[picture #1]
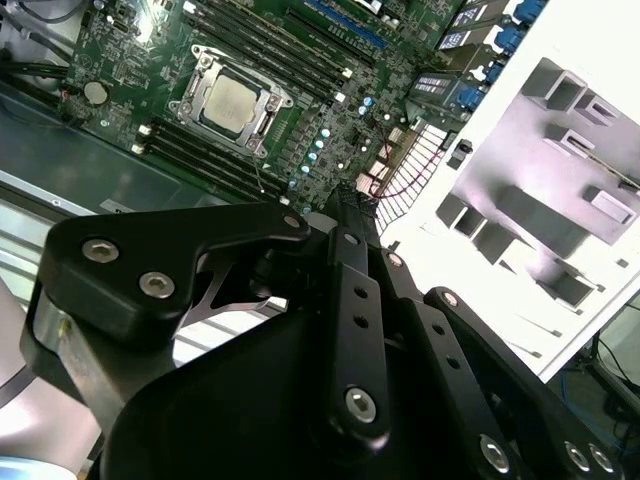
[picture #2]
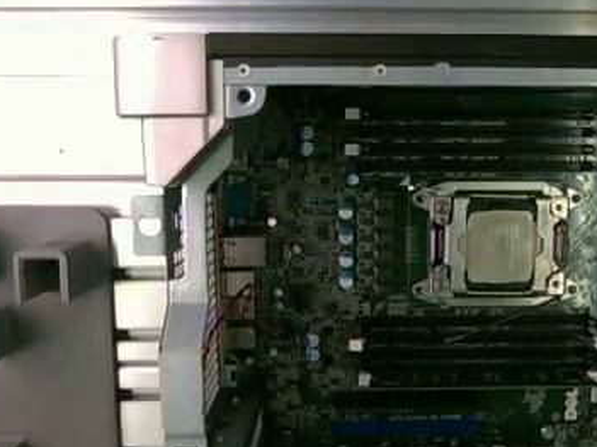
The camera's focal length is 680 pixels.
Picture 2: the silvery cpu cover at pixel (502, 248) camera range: 391 mm
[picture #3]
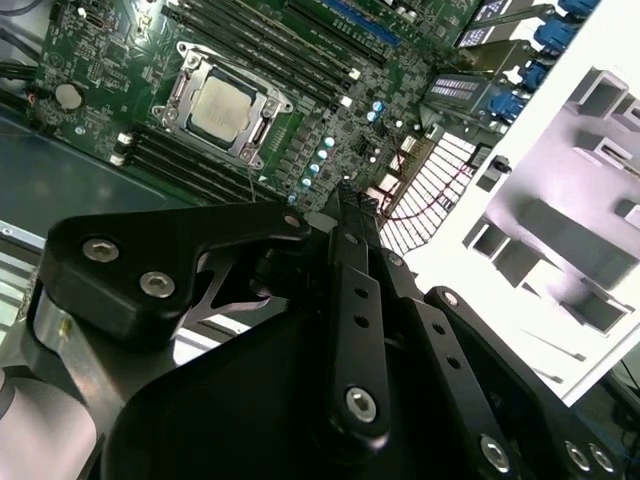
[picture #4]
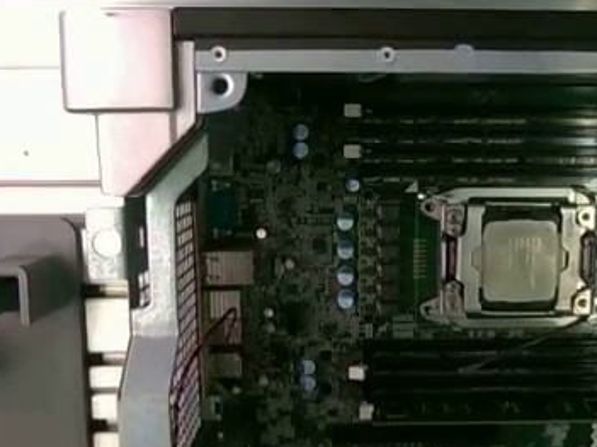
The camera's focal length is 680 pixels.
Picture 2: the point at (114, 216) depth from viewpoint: 429 mm
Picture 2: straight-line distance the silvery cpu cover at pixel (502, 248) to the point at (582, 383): 91 mm
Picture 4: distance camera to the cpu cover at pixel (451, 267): 351 mm
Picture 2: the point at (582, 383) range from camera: 381 mm
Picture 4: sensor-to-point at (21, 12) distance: 371 mm
